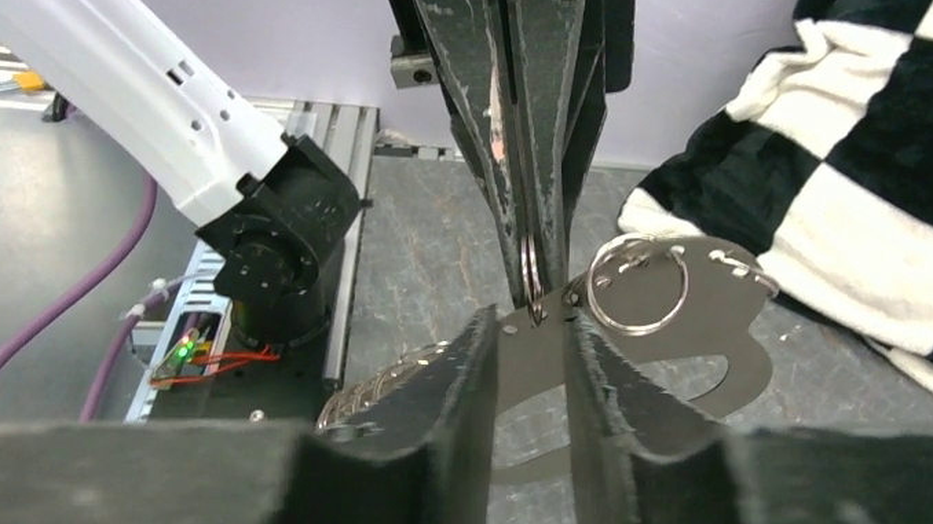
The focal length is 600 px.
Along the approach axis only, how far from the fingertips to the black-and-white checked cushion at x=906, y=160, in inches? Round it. 11 inches
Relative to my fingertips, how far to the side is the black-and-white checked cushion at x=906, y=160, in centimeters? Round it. right: 30 centimeters
